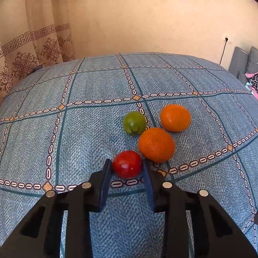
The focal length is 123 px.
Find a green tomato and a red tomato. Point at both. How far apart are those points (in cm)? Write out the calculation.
Green tomato: at (134, 122), depth ≈ 13.7 cm
Red tomato: at (127, 166), depth ≈ 10.8 cm
Offset in the image plane ≈ 4.3 cm
Depth offset = 13.7 - 10.8 = 2.9 cm
Total distance = sqrt(offset in the image plane^2 + depth offset^2) = sqrt(4.3^2 + 2.9^2) = 5.2 cm
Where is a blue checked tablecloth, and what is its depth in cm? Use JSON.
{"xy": [88, 139], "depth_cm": 14.5}
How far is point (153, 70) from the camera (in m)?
0.267
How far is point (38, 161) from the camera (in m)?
0.122
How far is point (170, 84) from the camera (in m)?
0.226
